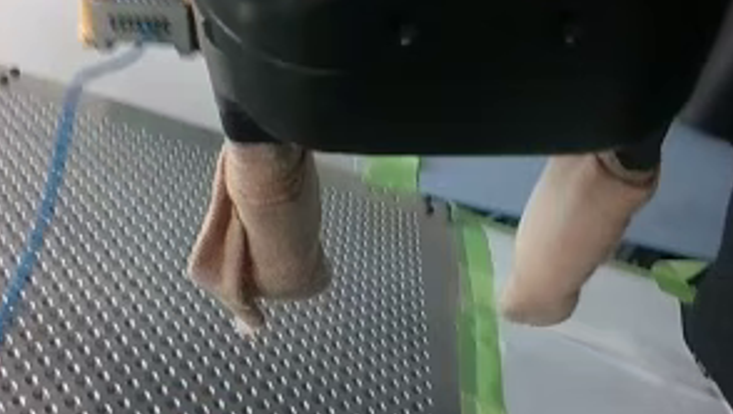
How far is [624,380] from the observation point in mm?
748

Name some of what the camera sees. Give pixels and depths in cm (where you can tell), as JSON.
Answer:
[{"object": "connector", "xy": [133, 16], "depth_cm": 34.6}, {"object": "cable", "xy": [28, 250]}]

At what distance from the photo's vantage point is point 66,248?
627 mm

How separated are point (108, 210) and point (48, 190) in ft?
0.176

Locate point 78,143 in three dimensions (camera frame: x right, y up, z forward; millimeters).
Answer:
(-292, 64, 778)

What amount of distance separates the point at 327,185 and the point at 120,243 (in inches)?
11.16

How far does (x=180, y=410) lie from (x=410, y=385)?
190 millimetres

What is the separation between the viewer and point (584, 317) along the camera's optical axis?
82.0 cm

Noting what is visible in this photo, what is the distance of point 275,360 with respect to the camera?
58.8 cm

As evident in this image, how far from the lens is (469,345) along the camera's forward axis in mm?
691

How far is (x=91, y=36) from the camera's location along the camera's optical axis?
35.8cm

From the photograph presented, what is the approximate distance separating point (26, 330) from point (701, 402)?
63.7 centimetres

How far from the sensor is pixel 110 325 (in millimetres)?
564

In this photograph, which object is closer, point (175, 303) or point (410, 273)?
point (175, 303)

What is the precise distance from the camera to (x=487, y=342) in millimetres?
704

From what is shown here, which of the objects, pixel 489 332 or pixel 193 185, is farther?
pixel 193 185

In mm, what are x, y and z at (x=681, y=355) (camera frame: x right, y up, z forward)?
(354, -167, 844)

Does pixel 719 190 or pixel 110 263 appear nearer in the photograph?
pixel 110 263
